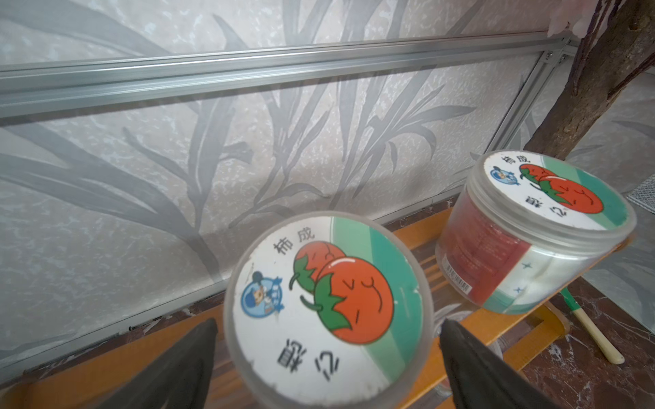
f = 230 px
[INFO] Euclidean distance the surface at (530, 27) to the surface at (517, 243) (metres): 0.583
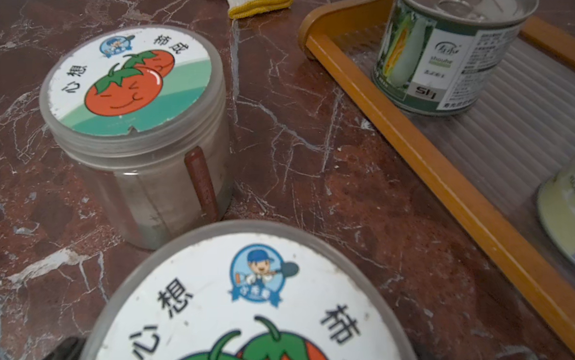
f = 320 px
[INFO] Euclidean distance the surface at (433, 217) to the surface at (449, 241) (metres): 0.015
